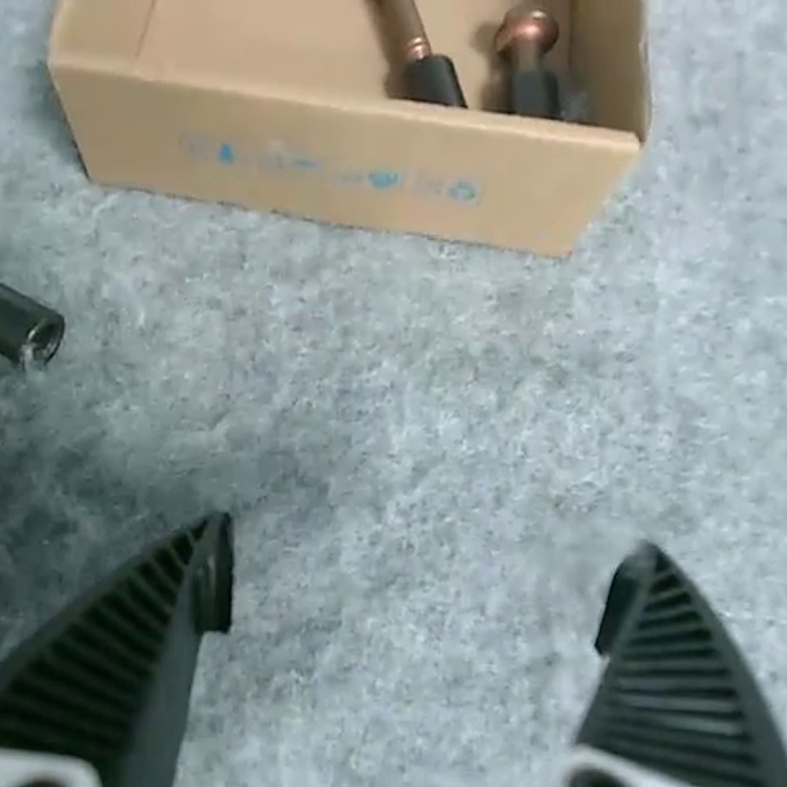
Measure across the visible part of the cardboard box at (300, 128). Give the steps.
Physical span ≈ 15.5 cm
Opposite edges: (71, 128), (648, 128)
Span in pixels = 648 - 71 = 577 px
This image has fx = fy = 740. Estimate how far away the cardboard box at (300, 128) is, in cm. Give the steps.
Depth = focal length * physical span / span in pixels = 740 * 15.5 / 577 = 19.9 cm
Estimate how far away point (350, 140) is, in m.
0.198
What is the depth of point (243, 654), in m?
0.187
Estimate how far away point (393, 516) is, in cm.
20.1
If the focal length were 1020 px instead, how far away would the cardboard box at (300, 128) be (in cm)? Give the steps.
Depth = focal length * physical span / span in pixels = 1020 * 15.5 / 577 = 27.4 cm
